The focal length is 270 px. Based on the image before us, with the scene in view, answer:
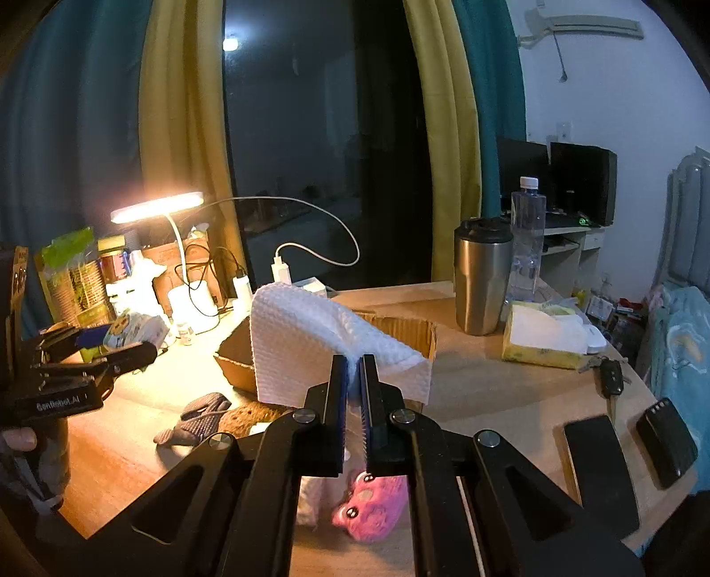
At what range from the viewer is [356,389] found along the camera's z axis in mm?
120

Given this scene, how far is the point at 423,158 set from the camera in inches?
36.55

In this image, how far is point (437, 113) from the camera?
0.741m

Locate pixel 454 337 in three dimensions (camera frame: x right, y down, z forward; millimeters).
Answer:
(161, 72, 397)

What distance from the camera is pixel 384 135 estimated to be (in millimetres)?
888

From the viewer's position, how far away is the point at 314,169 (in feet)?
2.781

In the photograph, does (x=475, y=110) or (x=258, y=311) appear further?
(x=475, y=110)

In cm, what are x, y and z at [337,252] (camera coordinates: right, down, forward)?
(-4.4, -13.5, 96.3)

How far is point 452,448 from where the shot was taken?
6.7 centimetres

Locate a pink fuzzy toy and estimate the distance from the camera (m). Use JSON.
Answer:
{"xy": [372, 510], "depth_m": 0.161}

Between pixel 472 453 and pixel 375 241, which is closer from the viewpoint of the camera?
pixel 472 453

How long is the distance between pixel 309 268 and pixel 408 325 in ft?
2.102

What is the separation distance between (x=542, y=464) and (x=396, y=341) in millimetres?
226

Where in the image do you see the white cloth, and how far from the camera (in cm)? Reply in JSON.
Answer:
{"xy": [319, 341], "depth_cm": 13.4}

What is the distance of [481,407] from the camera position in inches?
10.63

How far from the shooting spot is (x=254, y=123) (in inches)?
27.46

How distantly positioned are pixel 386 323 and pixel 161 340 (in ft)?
0.853

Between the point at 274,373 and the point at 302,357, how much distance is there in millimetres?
20
